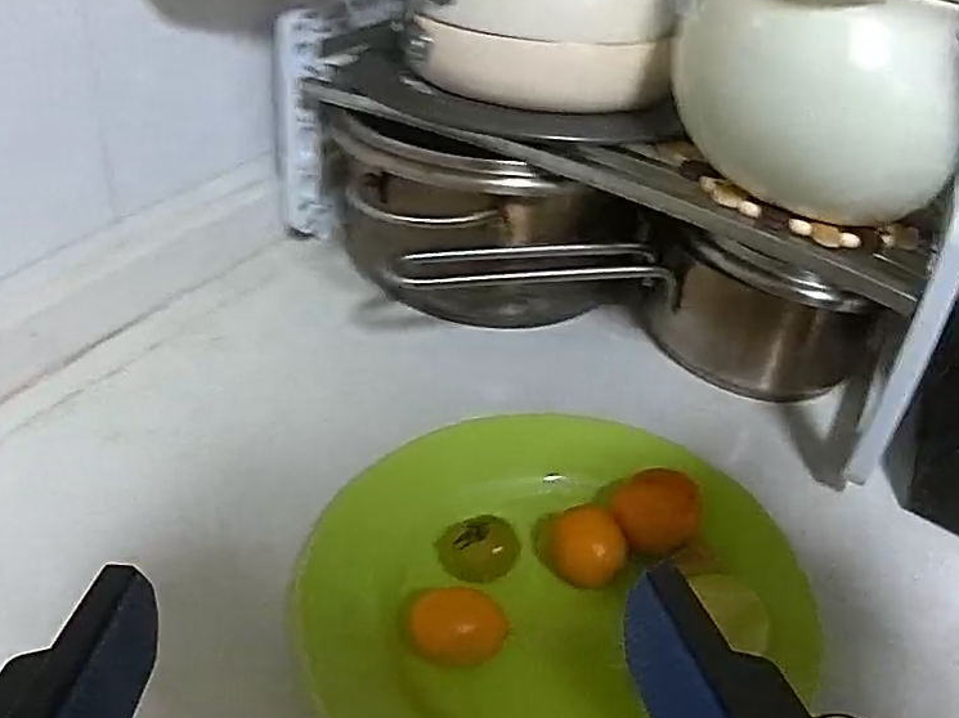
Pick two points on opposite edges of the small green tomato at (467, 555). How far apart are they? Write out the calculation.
True span ≈ 3.4 cm
Edges: (441, 567), (516, 533)
Span in pixels = sqrt((516 - 441)^2 + (567 - 533)^2) = 82 px
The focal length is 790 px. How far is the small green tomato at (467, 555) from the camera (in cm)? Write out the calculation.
Distance from the camera = focal length * true span / span in pixels = 790 * 3.4 / 82 = 32.8 cm
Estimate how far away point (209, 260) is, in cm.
50.4
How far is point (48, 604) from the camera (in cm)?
31.6
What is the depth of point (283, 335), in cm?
46.9
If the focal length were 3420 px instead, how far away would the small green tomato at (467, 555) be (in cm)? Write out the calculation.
Distance from the camera = focal length * true span / span in pixels = 3420 * 3.4 / 82 = 141.8 cm
